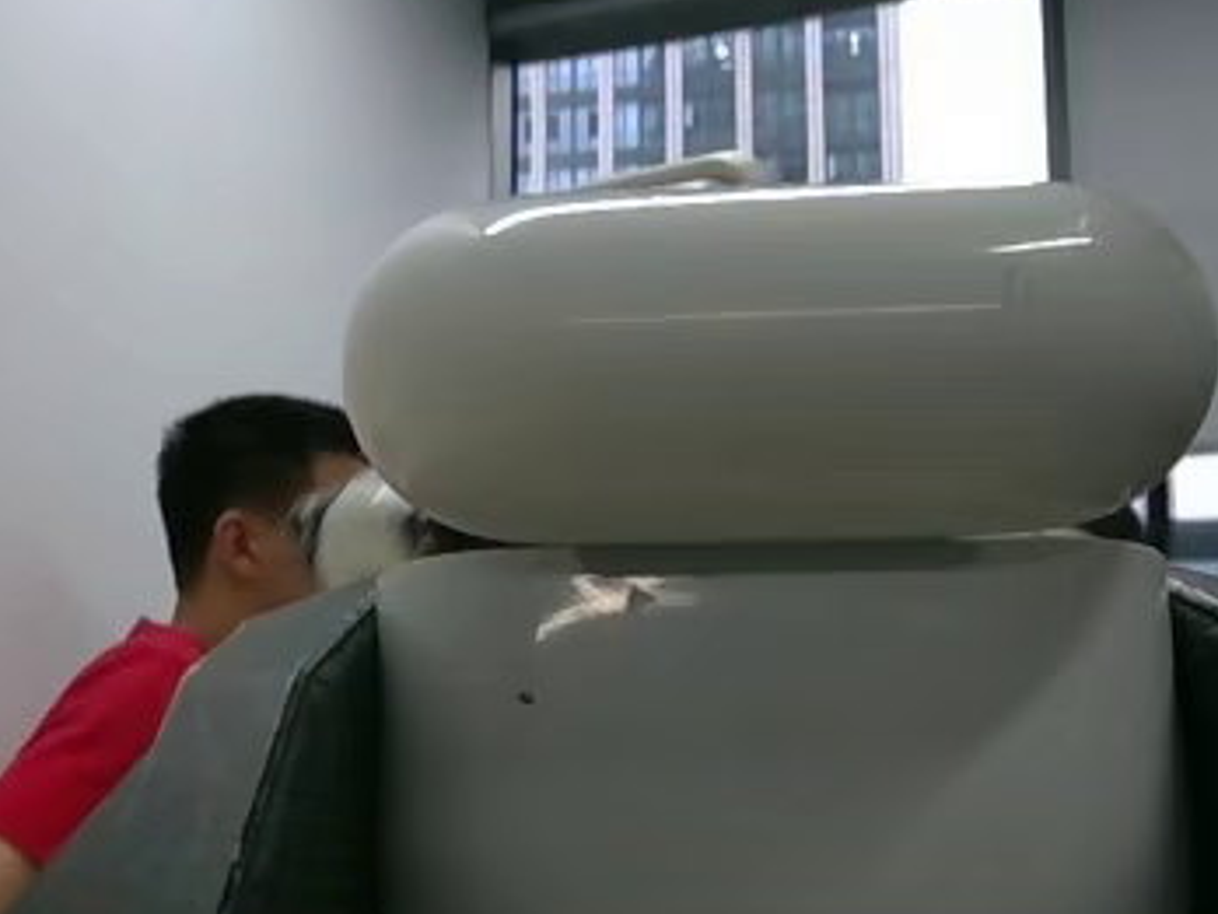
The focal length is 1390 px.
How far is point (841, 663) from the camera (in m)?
0.083
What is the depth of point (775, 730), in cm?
8.3
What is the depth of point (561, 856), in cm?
8.3
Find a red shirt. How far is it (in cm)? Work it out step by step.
Location: (92, 737)
Edge pixels: (10, 841), (177, 629)
Size in the image = sqrt((177 - 10)**2 + (841 - 629)**2) = 270 px
True size ~ 18.7 cm
Depth = focal length * true size / size in the image = 1390 * 18.7 / 270 = 96.3 cm
